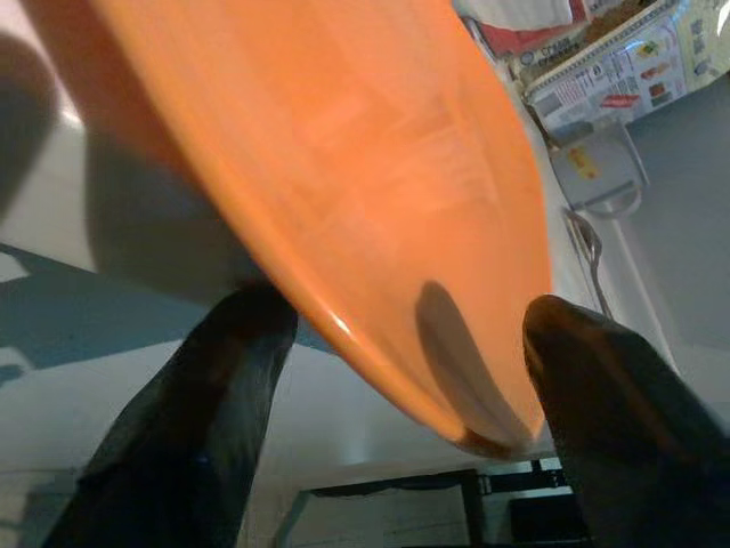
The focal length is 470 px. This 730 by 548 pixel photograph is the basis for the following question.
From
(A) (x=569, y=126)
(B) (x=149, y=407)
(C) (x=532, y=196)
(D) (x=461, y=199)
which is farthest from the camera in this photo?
(A) (x=569, y=126)

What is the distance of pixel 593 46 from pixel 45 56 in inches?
19.19

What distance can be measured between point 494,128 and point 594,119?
1.150 ft

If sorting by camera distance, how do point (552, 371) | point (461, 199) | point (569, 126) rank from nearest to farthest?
point (552, 371) → point (461, 199) → point (569, 126)

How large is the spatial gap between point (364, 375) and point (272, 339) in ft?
0.073

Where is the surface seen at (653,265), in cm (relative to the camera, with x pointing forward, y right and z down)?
(49.5, 30.8, -0.9)

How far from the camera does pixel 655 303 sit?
48.5cm

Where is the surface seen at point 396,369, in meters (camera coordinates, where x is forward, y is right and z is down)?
(0.066, 0.004, 0.014)

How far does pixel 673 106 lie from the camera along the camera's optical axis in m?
0.514

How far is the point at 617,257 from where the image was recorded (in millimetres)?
512

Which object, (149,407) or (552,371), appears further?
(552,371)

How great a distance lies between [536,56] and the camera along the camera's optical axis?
0.461 meters

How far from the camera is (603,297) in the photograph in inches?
16.95

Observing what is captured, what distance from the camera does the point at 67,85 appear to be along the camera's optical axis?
6.3 cm

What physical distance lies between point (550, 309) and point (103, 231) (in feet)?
0.273

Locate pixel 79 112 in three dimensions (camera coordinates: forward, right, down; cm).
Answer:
(6.5, -4.1, -2.3)

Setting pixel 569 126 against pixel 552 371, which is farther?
pixel 569 126

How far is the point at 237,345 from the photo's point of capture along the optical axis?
0.072 metres

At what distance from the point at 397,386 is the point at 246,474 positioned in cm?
2.9

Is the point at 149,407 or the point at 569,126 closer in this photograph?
the point at 149,407

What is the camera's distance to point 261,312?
8.0cm

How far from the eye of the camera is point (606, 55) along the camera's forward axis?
427 millimetres

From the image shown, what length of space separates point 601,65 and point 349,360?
1.577 feet
